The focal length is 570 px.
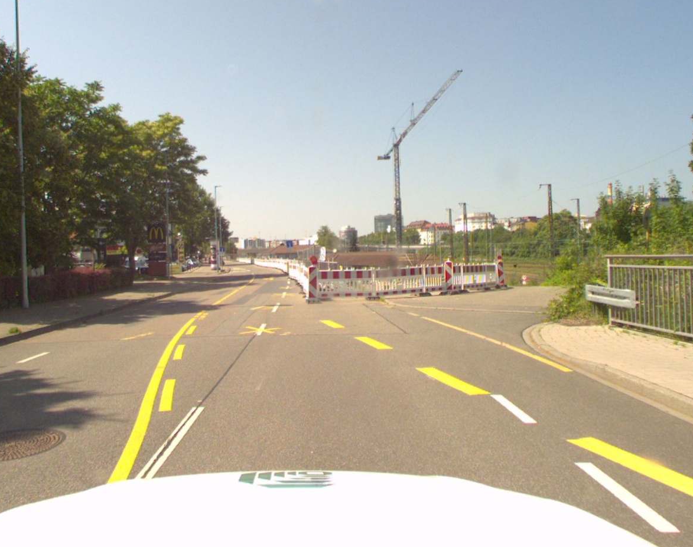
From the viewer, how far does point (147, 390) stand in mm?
6431

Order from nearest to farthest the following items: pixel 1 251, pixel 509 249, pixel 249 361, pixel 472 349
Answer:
pixel 249 361 → pixel 472 349 → pixel 1 251 → pixel 509 249

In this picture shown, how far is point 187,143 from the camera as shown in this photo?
1886 inches

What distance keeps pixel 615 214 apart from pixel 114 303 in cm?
2469

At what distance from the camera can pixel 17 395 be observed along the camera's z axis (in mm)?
6260

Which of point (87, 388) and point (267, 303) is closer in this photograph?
point (87, 388)

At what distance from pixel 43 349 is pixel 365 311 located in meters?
8.20

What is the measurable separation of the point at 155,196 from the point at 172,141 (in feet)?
15.2

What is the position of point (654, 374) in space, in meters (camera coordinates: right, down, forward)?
(3.31, 1.09, 6.83)

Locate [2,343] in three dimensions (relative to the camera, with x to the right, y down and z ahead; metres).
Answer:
(-6.80, 1.37, 10.54)

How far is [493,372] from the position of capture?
7459mm

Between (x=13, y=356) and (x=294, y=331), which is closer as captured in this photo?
(x=13, y=356)

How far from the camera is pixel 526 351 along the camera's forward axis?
889cm

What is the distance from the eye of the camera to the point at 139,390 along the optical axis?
6.47m

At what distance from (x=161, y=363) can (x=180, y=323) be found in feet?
18.2

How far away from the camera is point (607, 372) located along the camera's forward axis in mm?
7242

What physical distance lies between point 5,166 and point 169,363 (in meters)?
12.5

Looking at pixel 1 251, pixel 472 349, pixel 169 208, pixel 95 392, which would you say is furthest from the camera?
pixel 169 208

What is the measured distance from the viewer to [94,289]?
80.2ft

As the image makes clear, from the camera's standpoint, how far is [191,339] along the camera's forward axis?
1052 centimetres

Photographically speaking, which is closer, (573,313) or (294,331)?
(294,331)

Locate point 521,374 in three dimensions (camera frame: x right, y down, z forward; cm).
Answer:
(206, 121, 732)

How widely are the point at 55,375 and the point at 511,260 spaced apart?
23.9 metres
